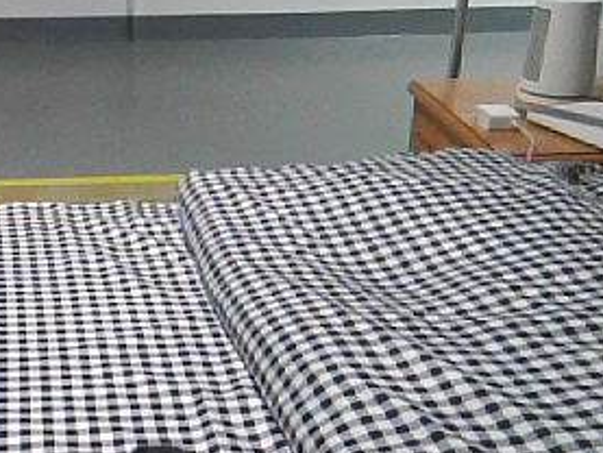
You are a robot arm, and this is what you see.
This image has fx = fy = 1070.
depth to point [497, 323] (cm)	104.4
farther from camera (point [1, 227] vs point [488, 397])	point [1, 227]
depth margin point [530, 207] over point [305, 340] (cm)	28.5
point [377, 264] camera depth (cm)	119.0
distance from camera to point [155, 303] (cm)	118.4
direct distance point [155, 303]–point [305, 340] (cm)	24.6
